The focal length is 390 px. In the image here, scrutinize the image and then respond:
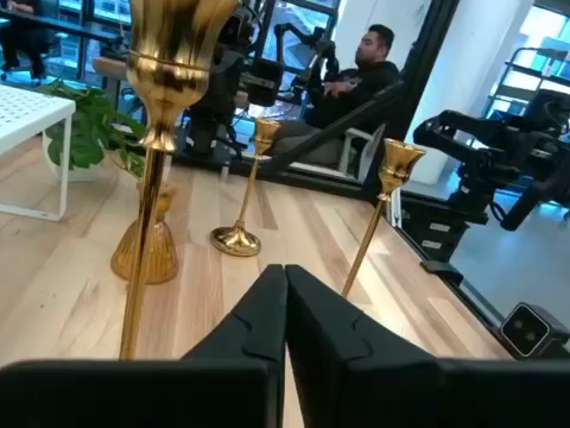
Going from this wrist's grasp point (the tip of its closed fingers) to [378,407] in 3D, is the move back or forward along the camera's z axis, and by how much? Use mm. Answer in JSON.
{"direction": "back", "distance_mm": 61}

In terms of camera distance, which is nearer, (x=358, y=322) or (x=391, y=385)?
(x=391, y=385)

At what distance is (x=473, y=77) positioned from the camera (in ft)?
11.736

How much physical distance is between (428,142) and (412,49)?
34.9cm

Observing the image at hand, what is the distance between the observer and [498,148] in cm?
81.8

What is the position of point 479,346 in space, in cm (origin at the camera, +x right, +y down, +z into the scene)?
(21.8, 15.0, 45.0)

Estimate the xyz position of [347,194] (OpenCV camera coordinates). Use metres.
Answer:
(0.129, -0.041, 0.826)

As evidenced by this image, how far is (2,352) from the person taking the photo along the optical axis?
0.849 feet

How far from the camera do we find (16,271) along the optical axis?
33.6cm

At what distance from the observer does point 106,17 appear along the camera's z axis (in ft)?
12.942

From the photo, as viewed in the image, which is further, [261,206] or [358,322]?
[261,206]

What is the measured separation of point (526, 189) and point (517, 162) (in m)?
0.054

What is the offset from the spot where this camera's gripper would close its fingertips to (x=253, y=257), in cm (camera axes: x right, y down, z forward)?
(-4.1, 3.5, 37.8)

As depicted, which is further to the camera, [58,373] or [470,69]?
[470,69]

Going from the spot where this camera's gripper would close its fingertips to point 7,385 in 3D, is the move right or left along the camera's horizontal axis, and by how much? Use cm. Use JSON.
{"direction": "left", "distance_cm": 2.6}

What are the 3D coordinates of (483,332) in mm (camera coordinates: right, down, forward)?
(237, 142, 480)

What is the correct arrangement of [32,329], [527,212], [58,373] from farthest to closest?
[527,212] → [32,329] → [58,373]

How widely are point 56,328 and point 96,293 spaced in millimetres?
55

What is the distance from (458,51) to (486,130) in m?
3.093

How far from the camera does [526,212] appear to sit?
758mm

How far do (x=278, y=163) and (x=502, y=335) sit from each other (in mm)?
480

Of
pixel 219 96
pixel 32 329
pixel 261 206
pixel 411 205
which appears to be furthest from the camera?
pixel 411 205

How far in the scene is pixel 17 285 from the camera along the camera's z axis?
0.320 metres

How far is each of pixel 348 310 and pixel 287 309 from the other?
13mm

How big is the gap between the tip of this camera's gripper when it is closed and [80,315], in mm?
277

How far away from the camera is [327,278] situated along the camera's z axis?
19.43 inches

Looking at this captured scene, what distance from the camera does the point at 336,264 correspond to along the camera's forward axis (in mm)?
536
